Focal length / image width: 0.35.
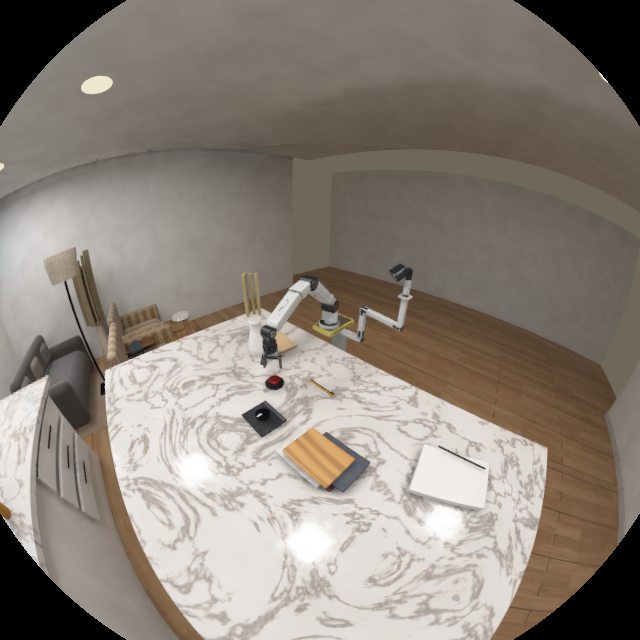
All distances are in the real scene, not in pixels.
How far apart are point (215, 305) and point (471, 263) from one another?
214.09 inches

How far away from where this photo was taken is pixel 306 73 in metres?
1.008

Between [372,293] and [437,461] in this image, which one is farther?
[372,293]

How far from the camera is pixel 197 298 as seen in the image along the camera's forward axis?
3.610 m

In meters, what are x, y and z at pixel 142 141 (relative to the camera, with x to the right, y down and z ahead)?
(-2.296, -2.309, 1.588)

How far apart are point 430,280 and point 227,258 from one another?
4552 mm

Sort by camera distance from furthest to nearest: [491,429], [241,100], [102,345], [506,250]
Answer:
1. [506,250]
2. [102,345]
3. [241,100]
4. [491,429]

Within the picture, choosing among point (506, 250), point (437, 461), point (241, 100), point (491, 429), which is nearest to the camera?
point (437, 461)

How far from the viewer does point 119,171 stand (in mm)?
1798

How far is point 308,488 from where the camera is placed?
0.630m

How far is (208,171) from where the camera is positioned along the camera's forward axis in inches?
112.80

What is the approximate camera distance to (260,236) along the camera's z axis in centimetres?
414.4

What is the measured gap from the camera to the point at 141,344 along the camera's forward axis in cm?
199.7

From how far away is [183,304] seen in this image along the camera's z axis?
3.436 m

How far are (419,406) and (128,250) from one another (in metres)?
3.943

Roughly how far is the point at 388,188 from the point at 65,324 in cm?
719.6

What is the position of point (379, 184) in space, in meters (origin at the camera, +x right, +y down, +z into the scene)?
(1.534, -3.494, 4.951)

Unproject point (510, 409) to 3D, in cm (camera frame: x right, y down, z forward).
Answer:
(224.3, 105.4, 183.3)

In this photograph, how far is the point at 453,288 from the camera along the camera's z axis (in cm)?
462.8

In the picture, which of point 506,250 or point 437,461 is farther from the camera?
point 506,250

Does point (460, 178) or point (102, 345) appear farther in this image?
point (460, 178)

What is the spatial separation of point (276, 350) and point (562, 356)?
17.495 feet

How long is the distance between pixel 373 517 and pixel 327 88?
2824 millimetres
